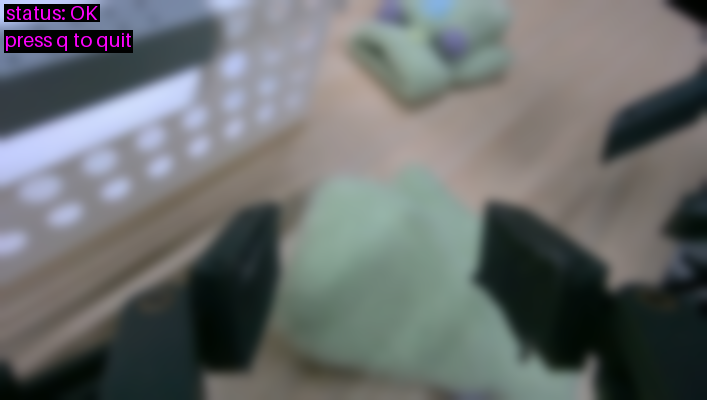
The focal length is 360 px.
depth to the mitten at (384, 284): 4.6 inches
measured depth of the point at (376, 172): 6.7 inches
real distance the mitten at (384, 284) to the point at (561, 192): 5.2 inches
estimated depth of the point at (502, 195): 7.2 inches
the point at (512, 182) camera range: 7.5 inches
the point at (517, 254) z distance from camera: 3.2 inches
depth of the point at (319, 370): 4.8 inches
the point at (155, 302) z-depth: 2.5 inches
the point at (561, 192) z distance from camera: 7.7 inches
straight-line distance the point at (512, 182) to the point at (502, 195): 0.5 inches
